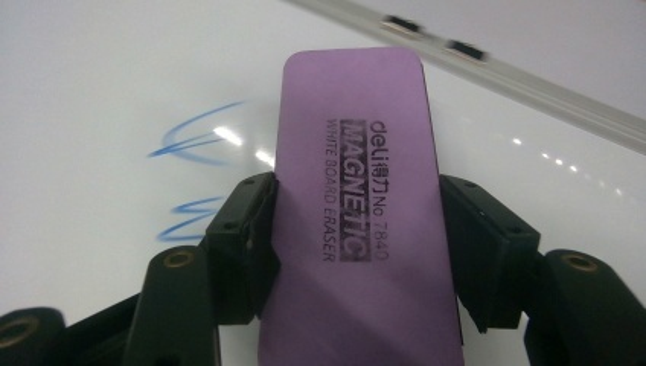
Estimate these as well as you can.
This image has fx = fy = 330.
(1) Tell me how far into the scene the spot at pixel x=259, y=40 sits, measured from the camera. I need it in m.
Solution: 0.163 m.
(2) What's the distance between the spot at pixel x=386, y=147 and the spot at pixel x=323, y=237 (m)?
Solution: 0.030 m.
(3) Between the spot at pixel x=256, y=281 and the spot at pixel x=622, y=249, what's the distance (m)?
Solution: 0.137 m.
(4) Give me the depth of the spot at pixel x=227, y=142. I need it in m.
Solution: 0.139 m.
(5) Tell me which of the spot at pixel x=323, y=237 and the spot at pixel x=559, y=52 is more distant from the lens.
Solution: The spot at pixel x=559, y=52.
